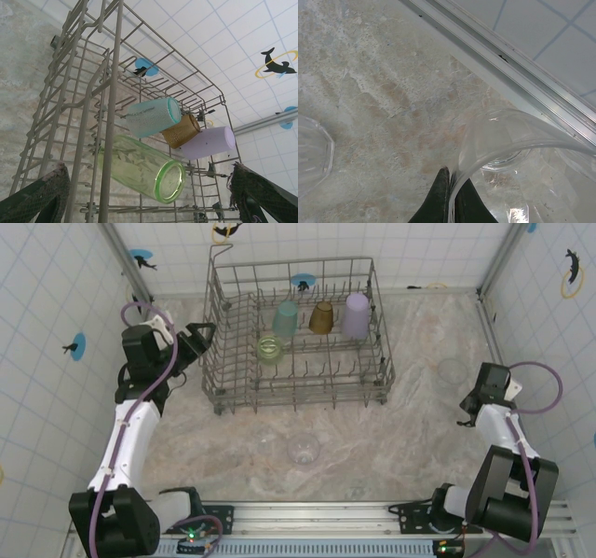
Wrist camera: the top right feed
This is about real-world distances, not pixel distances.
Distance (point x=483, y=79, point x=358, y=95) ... 11.6 cm
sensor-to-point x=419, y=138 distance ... 15.8 cm
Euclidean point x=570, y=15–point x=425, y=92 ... 13.7 cm
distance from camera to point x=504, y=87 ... 17.5 cm
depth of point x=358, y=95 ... 16.6 cm
